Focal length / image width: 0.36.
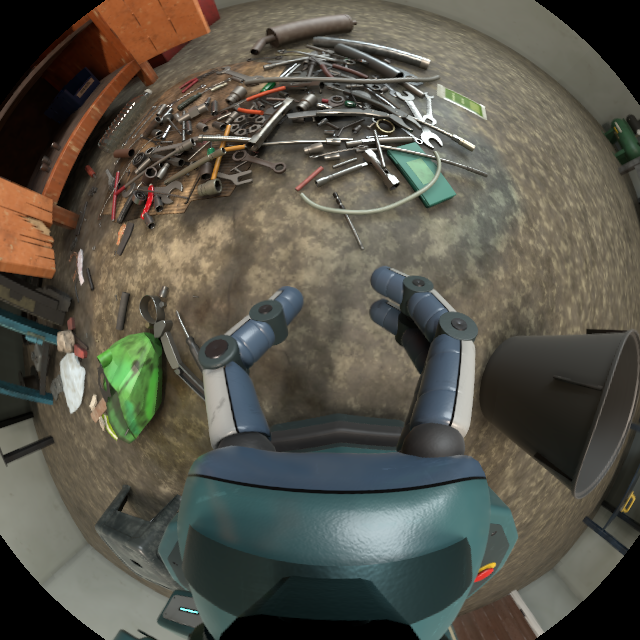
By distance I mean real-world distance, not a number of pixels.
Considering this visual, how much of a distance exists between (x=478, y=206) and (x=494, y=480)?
25.22 inches

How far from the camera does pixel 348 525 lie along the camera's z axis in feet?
0.082

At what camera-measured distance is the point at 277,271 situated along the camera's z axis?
0.373 m

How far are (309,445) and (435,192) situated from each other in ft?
1.516

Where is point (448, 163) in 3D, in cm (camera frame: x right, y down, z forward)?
(25.7, -31.3, 34.0)

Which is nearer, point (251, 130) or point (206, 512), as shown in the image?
point (206, 512)

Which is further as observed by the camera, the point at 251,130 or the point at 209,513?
the point at 251,130

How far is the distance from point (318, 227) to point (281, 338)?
314 mm

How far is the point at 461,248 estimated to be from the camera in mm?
363

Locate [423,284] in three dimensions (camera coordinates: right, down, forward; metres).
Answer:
(0.043, -0.015, 0.089)

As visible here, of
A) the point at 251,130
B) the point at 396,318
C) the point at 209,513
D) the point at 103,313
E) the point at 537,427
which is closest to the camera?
the point at 209,513

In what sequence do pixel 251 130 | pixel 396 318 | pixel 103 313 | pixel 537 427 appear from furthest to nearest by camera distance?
1. pixel 103 313
2. pixel 251 130
3. pixel 537 427
4. pixel 396 318

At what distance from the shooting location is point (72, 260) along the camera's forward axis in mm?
393

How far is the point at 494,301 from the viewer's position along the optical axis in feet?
1.184

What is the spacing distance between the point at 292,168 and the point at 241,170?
4.01 inches

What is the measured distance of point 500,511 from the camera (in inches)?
4.98

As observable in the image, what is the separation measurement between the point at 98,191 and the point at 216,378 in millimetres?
818

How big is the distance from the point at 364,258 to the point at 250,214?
0.217m

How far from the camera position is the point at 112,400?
37.3 centimetres

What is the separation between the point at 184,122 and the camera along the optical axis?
36.2 centimetres

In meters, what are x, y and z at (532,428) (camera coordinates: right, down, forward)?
(0.294, 0.150, 0.199)

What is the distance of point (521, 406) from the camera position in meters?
0.233
